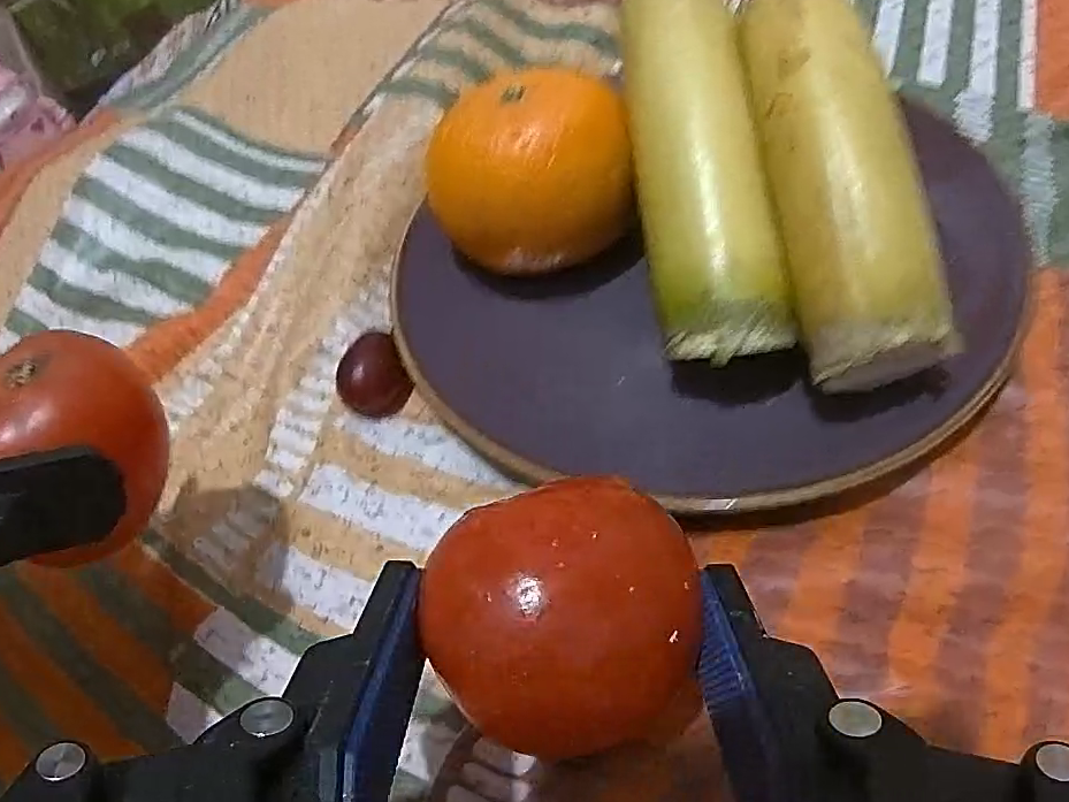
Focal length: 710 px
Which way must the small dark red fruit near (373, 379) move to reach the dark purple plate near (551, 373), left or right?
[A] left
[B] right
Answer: [B] right
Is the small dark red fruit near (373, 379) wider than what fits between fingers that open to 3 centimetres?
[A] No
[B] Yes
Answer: [A] No
